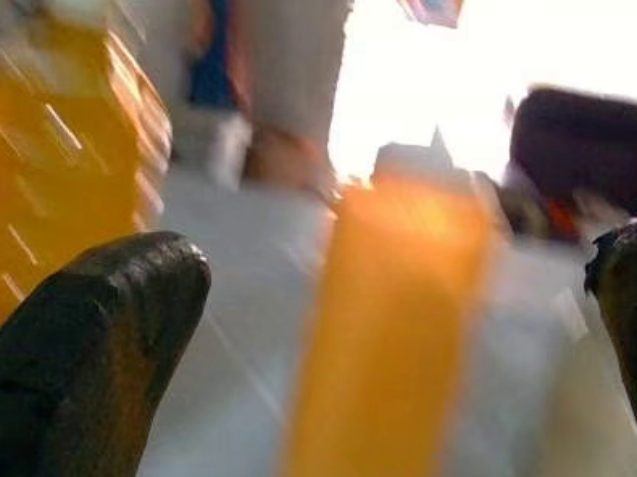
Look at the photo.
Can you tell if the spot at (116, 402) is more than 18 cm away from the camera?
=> Nope.
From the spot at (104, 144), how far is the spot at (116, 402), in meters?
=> 0.147 m.
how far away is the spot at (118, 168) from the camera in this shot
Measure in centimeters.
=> 20.7 cm.
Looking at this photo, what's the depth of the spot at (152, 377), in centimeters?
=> 8.4 cm.
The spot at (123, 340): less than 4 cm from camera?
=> Nope.
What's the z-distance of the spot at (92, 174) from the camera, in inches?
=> 8.1 in.
